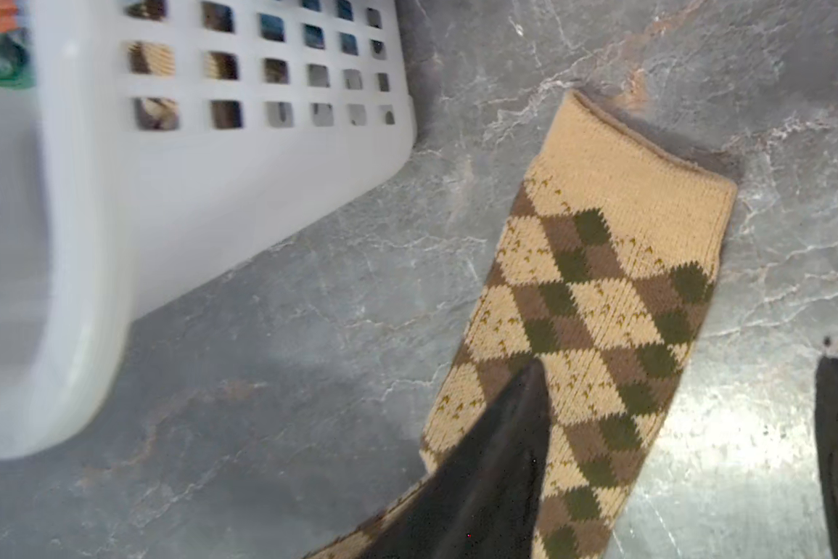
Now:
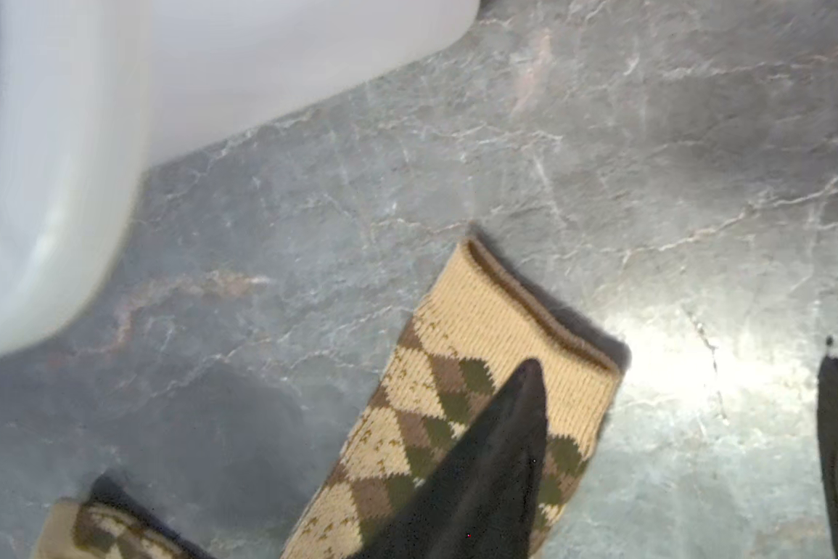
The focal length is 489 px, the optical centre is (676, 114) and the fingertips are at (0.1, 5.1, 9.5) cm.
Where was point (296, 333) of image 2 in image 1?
[290, 430]
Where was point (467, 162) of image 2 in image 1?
[416, 268]
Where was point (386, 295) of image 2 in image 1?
[360, 387]
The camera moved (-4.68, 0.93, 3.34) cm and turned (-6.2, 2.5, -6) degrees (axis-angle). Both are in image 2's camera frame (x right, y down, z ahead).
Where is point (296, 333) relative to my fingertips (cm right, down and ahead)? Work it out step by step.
In image 1: (290, 430)
Lens distortion: small
Without the rotation = (290, 430) rotated by (6.2, -2.5, 6) degrees = (250, 328)
Disparity in x = 250 − 296 = -46 px
Pixels from centre = 250 − 676 = -426 px
Depth = (focal length × move right − pixels from centre × move ahead) / disparity = (489 × (-4.68) − (-426) × 3.34) / (-46) = (-2288.52 − (-1422.84)) / (-46) = -865.68 / (-46) = 18.8 cm
Right of the camera ≈ -14.7 cm
Down from the camera ≈ 7.9 cm
Offset = (right, down, depth) − fingertips = (-14.7, 7.9, 18.8) − (0.1, 5.1, 9.5) = (-14.8, 2.8, 9.3) cm
Would closing now pinch that exact spot? no
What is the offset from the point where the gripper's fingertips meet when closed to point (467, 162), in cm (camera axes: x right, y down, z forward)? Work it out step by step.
In image 1: (416, 268)
Lens distortion: small
Without the rotation = (416, 268) rotated by (6.2, -2.5, 6) degrees = (383, 186)
Disparity in x = 383 − 467 = -84 px
Pixels from centre = 383 − 676 = -293 px
Depth = (focal length × move right − pixels from centre × move ahead) / disparity = (489 × (-4.68) − (-293) × 3.34) / (-84) = (-2288.52 − (-978.62)) / (-84) = -1309.9 / (-84) = 15.6 cm
Right of the camera = (x − centre x) × depth / focal length = (467 − 676) × 15.6 / 489 = -6.7 cm
Down from the camera = (y − centre y) × depth / focal length = (162 − 114) × 15.6 / 489 = 1.5 cm
Offset = (right, down, depth) − fingertips = (-6.7, 1.5, 15.6) − (0.1, 5.1, 9.5) = (-6.8, -3.6, 6.1) cm
Would closing now pinch that exact spot? no
